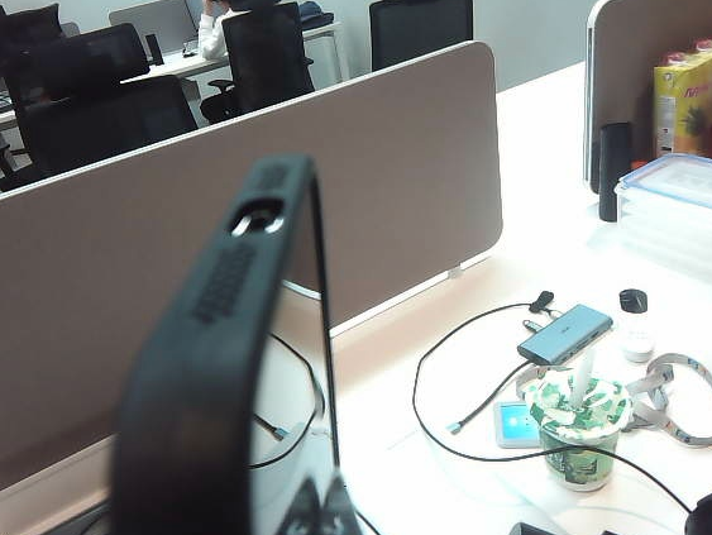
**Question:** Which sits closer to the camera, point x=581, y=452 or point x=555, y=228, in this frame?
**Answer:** Point x=581, y=452.

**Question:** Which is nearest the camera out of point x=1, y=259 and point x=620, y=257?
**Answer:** Point x=1, y=259.

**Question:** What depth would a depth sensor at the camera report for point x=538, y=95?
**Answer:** 171.6 cm.

